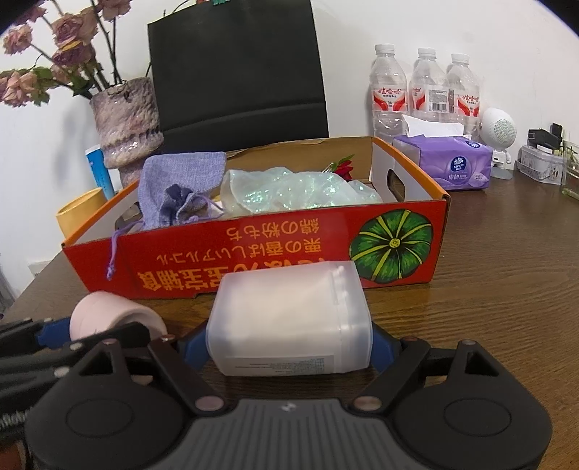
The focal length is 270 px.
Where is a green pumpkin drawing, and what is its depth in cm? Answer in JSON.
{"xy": [391, 247], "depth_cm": 17.0}
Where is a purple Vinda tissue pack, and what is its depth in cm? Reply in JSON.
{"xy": [448, 163], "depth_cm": 29.9}
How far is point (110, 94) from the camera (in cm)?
30.1
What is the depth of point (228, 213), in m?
0.170
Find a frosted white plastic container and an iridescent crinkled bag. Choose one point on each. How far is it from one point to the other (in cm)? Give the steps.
Frosted white plastic container: pixel (290, 321), depth ≈ 11.5 cm
Iridescent crinkled bag: pixel (290, 190), depth ≈ 17.5 cm
Gap in the image plane ≈ 7.3 cm
Depth gap = 17.5 - 11.5 = 6.0 cm
Distance = √(gap in the image plane² + depth gap²) = √(7.3² + 6.0²) = 9.4 cm
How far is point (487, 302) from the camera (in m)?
0.162
